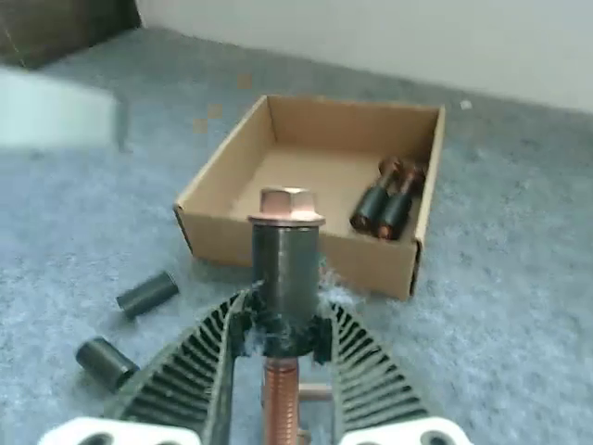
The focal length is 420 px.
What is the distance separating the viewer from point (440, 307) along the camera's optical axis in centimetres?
24.9

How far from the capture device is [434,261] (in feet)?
0.90

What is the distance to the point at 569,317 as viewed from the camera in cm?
23.7

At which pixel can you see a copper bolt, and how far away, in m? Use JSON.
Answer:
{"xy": [289, 205], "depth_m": 0.107}

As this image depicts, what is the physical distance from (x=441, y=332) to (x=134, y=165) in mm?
305

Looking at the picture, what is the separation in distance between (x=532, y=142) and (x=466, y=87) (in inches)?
4.31

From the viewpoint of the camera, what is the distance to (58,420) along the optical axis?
219 millimetres

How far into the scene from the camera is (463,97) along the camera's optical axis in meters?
0.43

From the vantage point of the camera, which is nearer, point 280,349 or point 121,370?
point 280,349

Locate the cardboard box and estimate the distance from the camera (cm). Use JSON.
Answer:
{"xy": [227, 236], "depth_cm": 26.2}

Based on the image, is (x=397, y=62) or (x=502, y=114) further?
(x=397, y=62)

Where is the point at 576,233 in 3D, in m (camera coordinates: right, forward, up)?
(0.181, 0.282, -0.007)

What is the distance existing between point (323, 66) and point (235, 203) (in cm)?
26.9

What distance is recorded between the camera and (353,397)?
0.09 metres

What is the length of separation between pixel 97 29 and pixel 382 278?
0.66m

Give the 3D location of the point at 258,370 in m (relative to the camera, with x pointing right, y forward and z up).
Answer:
(-0.027, 0.230, -0.081)

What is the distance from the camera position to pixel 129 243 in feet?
1.03

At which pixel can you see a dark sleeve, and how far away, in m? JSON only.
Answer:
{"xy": [288, 264], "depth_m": 0.107}

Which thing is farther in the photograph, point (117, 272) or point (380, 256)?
point (117, 272)

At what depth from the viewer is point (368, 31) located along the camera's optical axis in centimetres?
46.5
